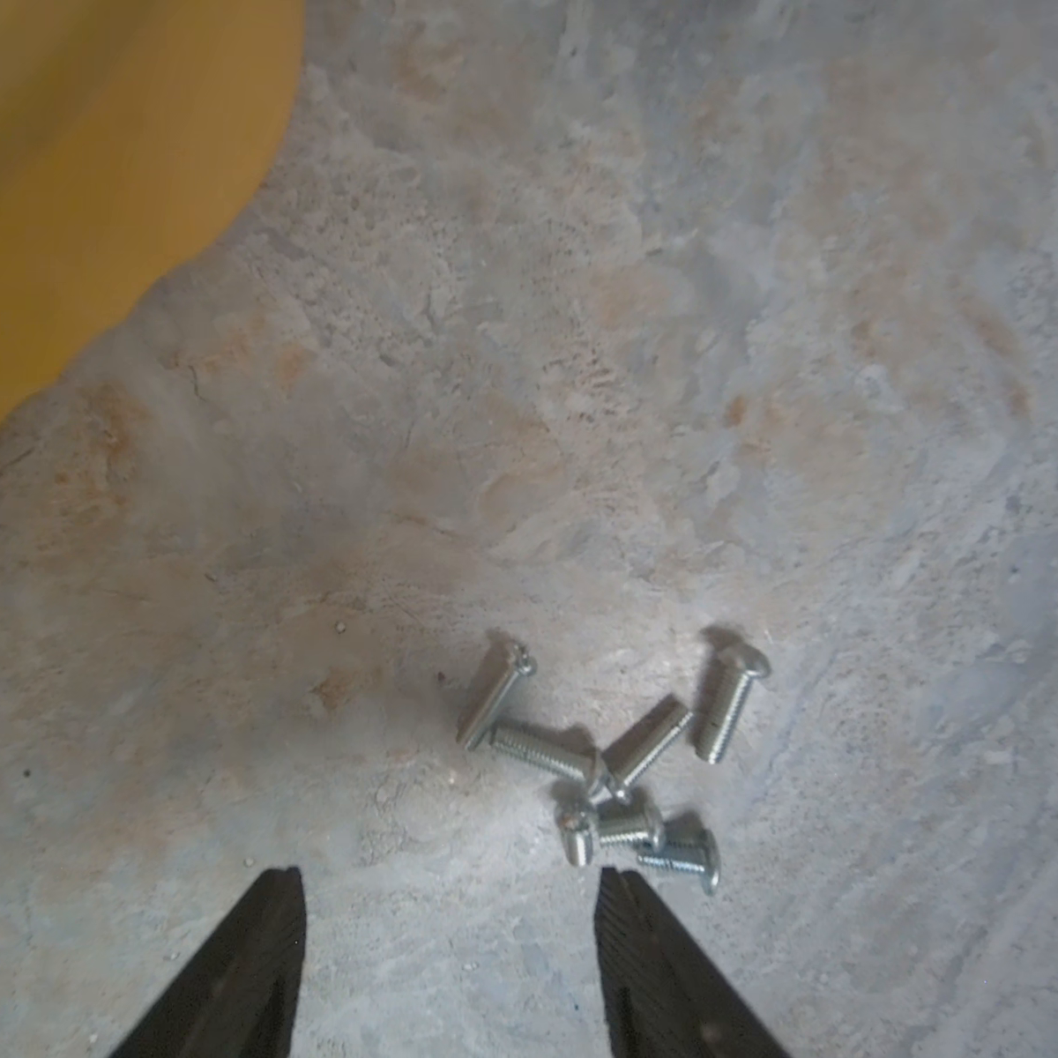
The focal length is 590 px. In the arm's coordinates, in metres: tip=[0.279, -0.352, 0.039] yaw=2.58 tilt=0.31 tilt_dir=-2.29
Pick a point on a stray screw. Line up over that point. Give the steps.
Stray screw: pixel (526, 747)
Spot straight below the gripper: (449, 801)
Gap right in the image ≈ 0.016 m
Gap up in the image ≈ 0.011 m
Image right, in the arm's axes = (cos(yaw), sin(yaw)) = (cos(2.58), sin(2.58)) = (-0.846, 0.533)
Image up, in the arm's axes = (-sin(yaw), cos(yaw)) = (-0.533, -0.846)
Move = gap right · image right + gap up · image up = 0.016 · (-0.846, 0.533) + 0.011 · (-0.533, -0.846) = (-0.019, -0.001) m
Goal = tip + move = (0.279, -0.352) + (-0.019, -0.001) = (0.260, -0.353) m
Distance to move = √((-0.019)² + (-0.001)²) = 0.019 m
Already lined up (within 0.02 m)? 0.019 < 0.02, so yes
